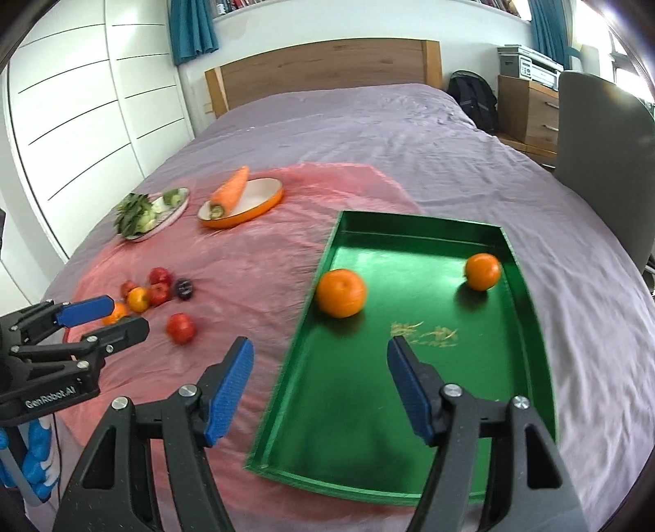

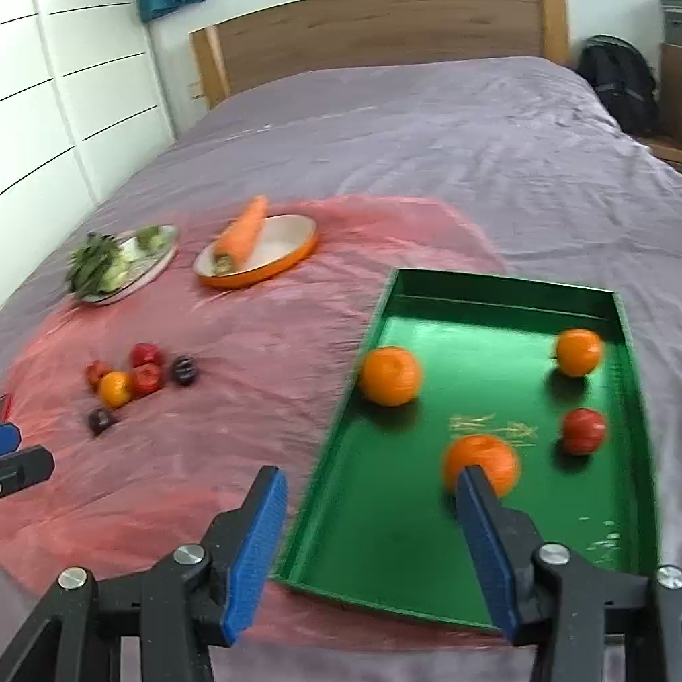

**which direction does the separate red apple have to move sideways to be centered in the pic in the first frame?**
right

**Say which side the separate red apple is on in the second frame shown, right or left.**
right

